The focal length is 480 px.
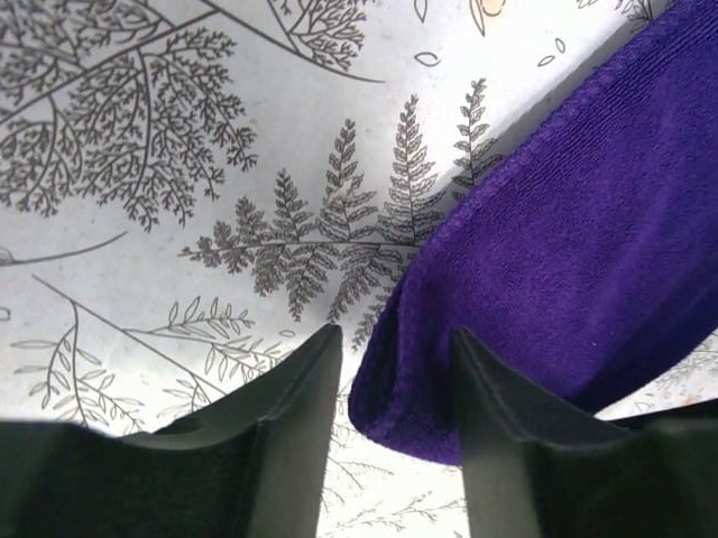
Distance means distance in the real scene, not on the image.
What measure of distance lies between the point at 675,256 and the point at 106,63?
186 mm

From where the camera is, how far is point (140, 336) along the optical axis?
135 mm

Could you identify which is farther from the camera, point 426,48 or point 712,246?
point 712,246

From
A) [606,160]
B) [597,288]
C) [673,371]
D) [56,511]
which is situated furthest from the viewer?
[673,371]

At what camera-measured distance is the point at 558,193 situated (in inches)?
5.66

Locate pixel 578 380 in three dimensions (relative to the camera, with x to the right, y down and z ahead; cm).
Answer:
(9.0, 4.6, 19.0)

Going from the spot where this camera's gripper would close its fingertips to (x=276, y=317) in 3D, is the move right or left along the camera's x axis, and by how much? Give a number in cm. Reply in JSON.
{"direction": "left", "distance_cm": 3.5}

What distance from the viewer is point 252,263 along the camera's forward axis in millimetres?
134

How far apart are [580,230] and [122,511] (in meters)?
0.148

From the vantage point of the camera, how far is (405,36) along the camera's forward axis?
0.376ft

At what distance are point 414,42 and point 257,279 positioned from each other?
74 mm

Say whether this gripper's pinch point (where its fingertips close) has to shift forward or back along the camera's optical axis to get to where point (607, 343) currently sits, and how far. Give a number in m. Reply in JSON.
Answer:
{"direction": "forward", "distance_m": 0.035}

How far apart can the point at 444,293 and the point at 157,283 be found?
80mm

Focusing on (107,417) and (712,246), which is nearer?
(107,417)

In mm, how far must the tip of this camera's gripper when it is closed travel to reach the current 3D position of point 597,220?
77

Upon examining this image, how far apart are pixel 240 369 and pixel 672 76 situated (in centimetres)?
15.8

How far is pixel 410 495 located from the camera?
0.228 m

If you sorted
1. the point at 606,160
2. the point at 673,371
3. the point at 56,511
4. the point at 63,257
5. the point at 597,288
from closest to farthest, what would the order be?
1. the point at 56,511
2. the point at 63,257
3. the point at 606,160
4. the point at 597,288
5. the point at 673,371

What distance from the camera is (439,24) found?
0.115 meters

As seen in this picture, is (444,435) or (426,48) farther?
(444,435)

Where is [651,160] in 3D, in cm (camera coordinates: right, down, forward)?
(9.4, -3.5, 14.7)

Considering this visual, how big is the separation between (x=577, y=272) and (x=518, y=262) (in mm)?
25

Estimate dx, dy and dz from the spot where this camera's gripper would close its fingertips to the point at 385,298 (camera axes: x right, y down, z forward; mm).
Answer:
(-2, -11, 7)

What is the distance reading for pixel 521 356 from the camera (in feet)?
0.564

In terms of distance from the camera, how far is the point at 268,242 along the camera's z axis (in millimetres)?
133

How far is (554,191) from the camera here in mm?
143

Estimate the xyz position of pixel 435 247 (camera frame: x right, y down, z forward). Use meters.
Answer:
(0.023, -0.006, 0.141)
